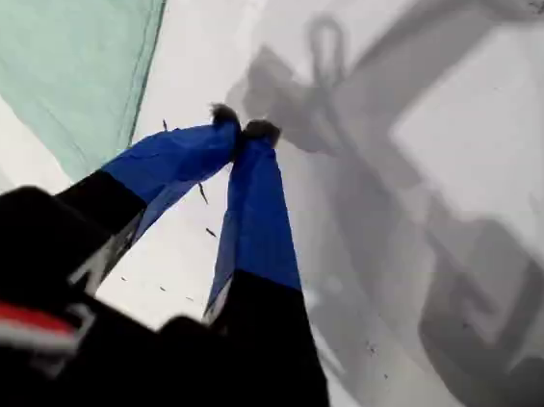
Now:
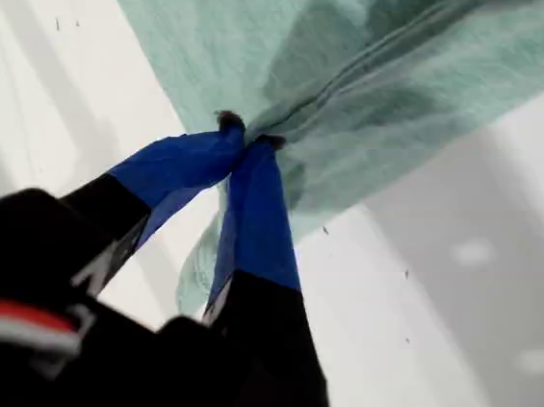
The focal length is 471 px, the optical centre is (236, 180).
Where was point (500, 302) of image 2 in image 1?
[109, 34]
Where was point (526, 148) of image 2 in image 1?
out of view
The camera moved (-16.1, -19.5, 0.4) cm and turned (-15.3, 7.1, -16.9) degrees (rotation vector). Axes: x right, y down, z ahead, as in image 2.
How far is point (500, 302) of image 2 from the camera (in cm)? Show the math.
Same point in image 1: (109, 34)
Lens distortion: small
Without the rotation = (109, 34) rotated by (15.3, -7.1, 16.9) degrees = (99, -177)
Shift in y = -177 − 302 = -479 px
Pixels from centre = -177 − 180 = -357 px
Depth = (focal length × move down − pixels from centre × move ahead) / shift = (471 × (-19.5) − (-357) × 0.4) / (-479) = (-9184.5 − (-142.8)) / (-479) = -9041.7 / (-479) = 18.9 cm
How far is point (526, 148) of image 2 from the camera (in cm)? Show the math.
Same point in image 1: out of view, so can't triangulate
Depth ≈ 17.1 cm
